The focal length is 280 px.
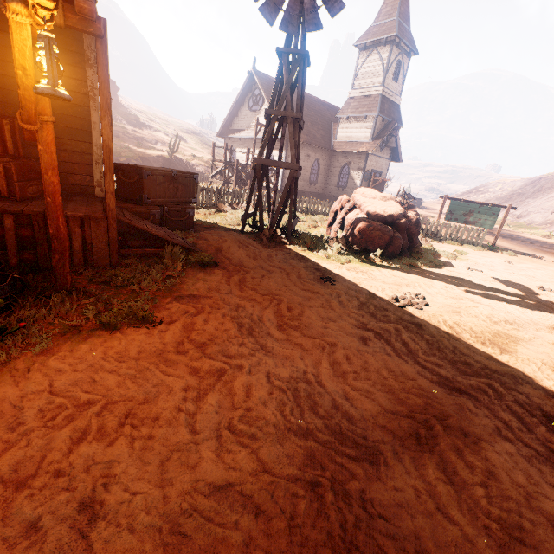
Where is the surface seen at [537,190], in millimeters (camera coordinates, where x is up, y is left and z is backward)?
(15144, -45431, -48219)

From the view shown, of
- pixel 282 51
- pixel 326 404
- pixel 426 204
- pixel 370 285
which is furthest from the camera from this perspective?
pixel 426 204

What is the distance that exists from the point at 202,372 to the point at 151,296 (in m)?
1.95

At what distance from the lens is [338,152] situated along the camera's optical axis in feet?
86.9

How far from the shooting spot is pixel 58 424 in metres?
2.15

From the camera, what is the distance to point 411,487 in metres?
2.09

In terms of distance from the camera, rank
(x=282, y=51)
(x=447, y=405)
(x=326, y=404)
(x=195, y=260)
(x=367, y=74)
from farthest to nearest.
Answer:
1. (x=367, y=74)
2. (x=282, y=51)
3. (x=195, y=260)
4. (x=447, y=405)
5. (x=326, y=404)

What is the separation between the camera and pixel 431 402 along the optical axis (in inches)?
118

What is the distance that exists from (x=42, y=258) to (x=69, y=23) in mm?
3258

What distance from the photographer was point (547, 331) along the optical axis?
5293 millimetres

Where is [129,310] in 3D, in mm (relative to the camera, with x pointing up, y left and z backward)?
(-443, 1961, -3680)

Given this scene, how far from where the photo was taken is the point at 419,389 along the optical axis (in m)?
3.17

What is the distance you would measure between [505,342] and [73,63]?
29.9ft

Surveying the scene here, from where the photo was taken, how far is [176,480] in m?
1.90

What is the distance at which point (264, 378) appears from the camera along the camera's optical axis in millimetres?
2957

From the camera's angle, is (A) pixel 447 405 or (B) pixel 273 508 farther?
(A) pixel 447 405

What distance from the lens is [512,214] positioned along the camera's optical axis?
46406mm

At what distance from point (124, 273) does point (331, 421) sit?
418 cm

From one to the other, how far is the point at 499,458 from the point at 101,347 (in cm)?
401

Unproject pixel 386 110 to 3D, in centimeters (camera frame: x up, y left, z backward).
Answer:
(1432, -941, -2380)

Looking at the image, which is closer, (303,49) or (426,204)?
(303,49)

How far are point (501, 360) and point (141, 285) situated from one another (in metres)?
5.66

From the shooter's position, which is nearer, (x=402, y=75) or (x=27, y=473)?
(x=27, y=473)
